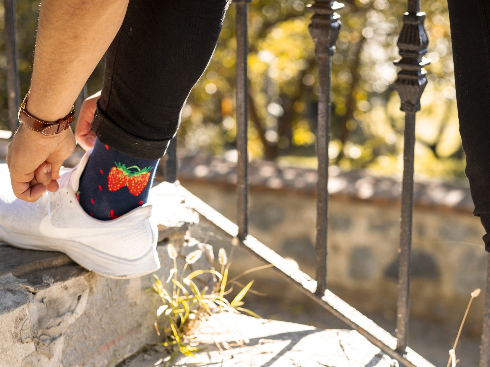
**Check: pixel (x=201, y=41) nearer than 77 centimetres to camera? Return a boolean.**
false

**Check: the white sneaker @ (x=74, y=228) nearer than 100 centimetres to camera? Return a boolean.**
false

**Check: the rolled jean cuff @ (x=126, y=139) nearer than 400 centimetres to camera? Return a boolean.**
true

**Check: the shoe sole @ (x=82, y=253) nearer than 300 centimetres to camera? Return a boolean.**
true

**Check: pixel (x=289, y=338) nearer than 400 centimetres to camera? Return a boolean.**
true

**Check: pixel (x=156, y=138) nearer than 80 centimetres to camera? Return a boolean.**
false

